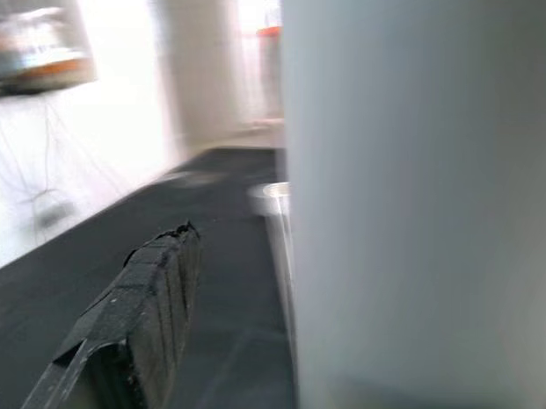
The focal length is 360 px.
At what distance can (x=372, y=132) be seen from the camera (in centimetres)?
4.2

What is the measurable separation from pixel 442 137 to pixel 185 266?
0.065 meters

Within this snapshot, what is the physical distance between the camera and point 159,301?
0.071 metres

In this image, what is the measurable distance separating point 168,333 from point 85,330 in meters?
0.015

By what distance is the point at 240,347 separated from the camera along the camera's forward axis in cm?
29.8

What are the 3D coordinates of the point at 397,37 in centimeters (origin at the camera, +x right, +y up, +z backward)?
(1.4, 1.8, -3.8)

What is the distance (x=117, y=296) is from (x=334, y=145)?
0.177 ft

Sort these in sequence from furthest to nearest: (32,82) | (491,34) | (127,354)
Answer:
(32,82) > (127,354) > (491,34)

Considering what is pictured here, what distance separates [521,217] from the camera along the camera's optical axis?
4.4 centimetres

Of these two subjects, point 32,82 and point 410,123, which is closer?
point 410,123

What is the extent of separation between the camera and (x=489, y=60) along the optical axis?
39 mm

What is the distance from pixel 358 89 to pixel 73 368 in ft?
0.198

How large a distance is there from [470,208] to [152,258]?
2.60 inches

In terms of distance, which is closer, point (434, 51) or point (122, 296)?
point (434, 51)

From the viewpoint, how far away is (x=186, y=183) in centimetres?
70.3

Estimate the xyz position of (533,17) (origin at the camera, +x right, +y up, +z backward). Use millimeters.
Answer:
(28, 20, -38)

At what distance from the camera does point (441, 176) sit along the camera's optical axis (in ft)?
0.138

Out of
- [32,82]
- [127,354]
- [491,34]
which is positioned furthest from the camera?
[32,82]

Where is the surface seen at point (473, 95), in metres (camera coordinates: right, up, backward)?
(0.023, 0.012, -0.039)

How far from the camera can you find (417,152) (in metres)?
0.042

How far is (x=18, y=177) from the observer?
772mm
